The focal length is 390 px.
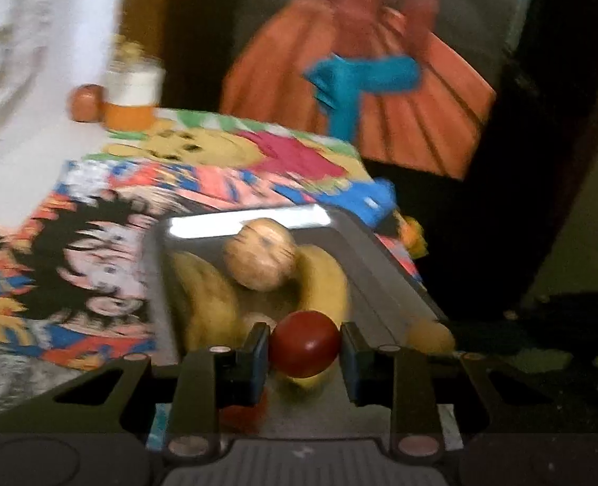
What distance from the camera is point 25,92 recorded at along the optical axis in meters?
0.407

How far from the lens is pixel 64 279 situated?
0.844 feet

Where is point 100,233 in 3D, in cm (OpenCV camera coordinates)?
(-17.6, -0.8, 31.6)

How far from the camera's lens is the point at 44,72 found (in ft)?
1.442

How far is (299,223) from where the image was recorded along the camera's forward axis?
0.375 m

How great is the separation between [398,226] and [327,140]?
283mm

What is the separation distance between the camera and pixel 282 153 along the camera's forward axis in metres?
0.535

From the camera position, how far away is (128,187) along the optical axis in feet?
1.237

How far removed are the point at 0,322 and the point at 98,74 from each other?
1.652ft

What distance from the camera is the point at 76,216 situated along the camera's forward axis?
327mm

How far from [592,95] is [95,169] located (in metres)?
0.874

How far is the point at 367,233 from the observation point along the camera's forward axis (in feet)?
1.179

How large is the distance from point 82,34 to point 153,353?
568 millimetres

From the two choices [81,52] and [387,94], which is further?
[387,94]

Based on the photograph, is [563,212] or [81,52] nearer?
[81,52]

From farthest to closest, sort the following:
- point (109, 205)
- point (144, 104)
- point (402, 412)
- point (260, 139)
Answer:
point (260, 139) → point (144, 104) → point (109, 205) → point (402, 412)

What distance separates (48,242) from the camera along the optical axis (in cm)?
28.6

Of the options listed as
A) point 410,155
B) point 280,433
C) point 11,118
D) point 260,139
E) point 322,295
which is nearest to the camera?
point 280,433

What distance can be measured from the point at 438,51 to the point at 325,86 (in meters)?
0.264

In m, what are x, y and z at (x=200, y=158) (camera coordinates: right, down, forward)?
(-0.127, -0.108, 0.485)

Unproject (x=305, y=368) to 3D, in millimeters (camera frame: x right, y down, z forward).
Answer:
(2, 44, 134)

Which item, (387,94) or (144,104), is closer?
(144,104)

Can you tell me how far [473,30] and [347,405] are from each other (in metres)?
0.827
